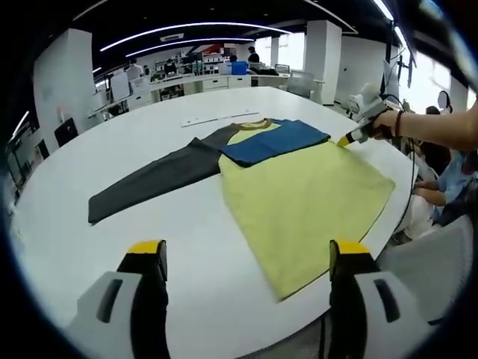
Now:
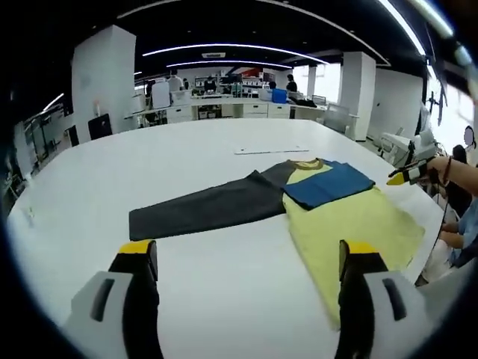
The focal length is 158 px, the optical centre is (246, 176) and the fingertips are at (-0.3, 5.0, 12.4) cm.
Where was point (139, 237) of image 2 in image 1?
[96, 219]
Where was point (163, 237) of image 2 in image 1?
[115, 213]
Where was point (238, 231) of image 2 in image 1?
[174, 196]
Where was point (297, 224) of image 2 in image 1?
[231, 182]
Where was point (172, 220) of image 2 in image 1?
[122, 197]
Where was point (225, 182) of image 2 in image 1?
[168, 153]
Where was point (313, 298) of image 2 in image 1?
[251, 263]
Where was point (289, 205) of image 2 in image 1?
[224, 164]
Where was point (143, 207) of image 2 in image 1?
[99, 192]
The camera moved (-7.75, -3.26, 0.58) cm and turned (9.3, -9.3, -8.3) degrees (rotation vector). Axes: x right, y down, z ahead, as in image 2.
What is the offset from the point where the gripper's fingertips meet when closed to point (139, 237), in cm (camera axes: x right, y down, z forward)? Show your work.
In image 1: (96, 219)
Lens distortion: too large to triangulate
Depth by eye ≈ 21.5 cm
Right of the camera ≈ -18.7 cm
Down from the camera ≈ 10.8 cm
From the fingertips = (right, down, depth) - fingertips = (-18.7, 10.8, 21.5) - (-0.3, 5.0, 12.4) = (-18.4, 5.8, 9.1) cm
Between the fingers? no
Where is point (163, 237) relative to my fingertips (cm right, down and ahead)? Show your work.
In image 1: (115, 213)
Lens distortion: too large to triangulate
Depth by eye ≈ 22.9 cm
Right of the camera ≈ -14.1 cm
Down from the camera ≈ 10.5 cm
From the fingertips = (right, down, depth) - fingertips = (-14.1, 10.5, 22.9) - (-0.3, 5.0, 12.4) = (-13.8, 5.5, 10.5) cm
Between the fingers? no
